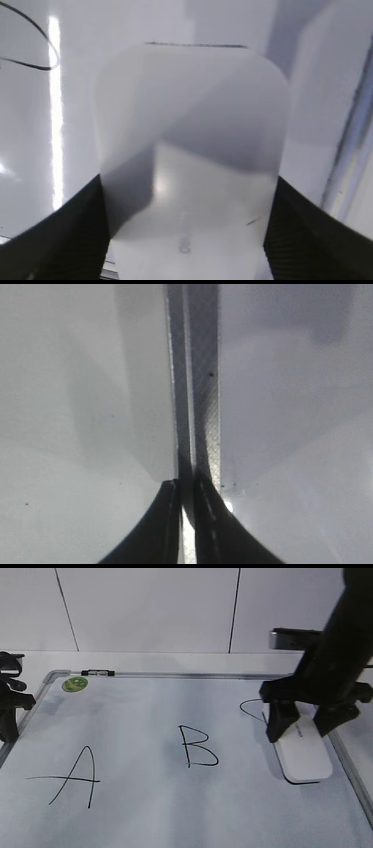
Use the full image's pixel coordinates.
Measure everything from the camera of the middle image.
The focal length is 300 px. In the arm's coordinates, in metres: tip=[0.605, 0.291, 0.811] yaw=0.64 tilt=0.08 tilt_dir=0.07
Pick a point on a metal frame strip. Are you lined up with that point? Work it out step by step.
Metal frame strip: pixel (194, 377)
Spot straight below the gripper: (184, 479)
Offset right in the picture ≈ 0.004 m
Offset up in the picture ≈ 0.047 m
Picture right, in the arm's axes = (cos(yaw), sin(yaw)) = (cos(0.64), sin(0.64)) = (0.802, 0.597)
Picture up, in the arm's axes = (-sin(yaw), cos(yaw)) = (-0.597, 0.802)
Move = offset right · picture right + offset up · picture up = 0.004 · (0.802, 0.597) + 0.047 · (-0.597, 0.802) = (-0.025, 0.040) m
New position = tip + move = (0.605, 0.291) + (-0.025, 0.040) = (0.580, 0.331) m
Distance to move = √((-0.025)² + 0.040²) = 0.047 m
Lined up (within 0.02 m)? 0.047 ≥ 0.02, so no
